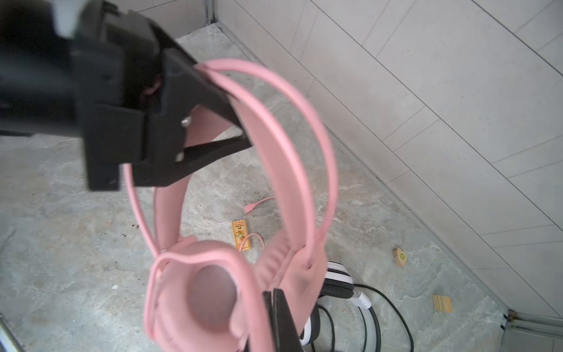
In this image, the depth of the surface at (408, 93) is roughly 40.9 centimeters.
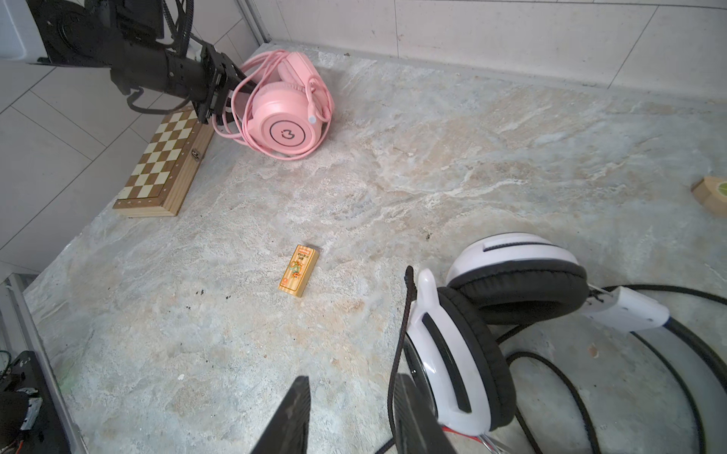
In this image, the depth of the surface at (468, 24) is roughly 39.5 centimeters.
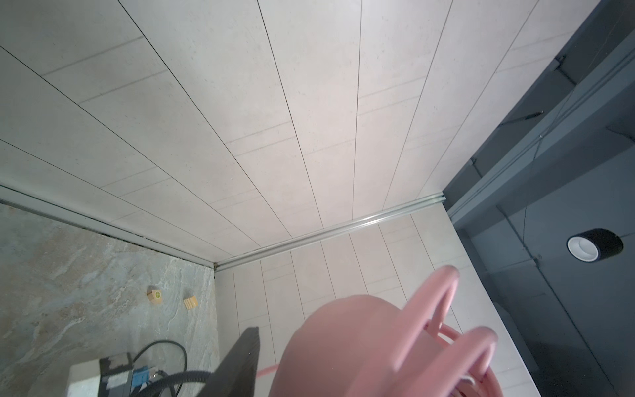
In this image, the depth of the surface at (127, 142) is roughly 35.6 centimeters.
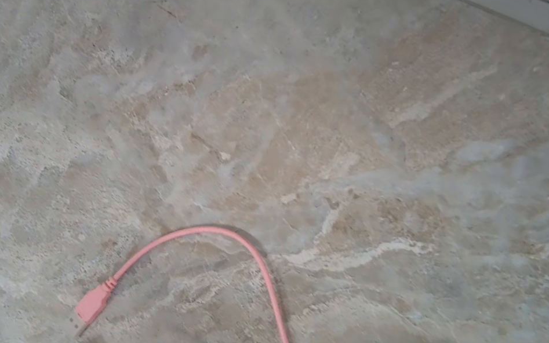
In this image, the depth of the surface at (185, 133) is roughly 29.0 centimeters.
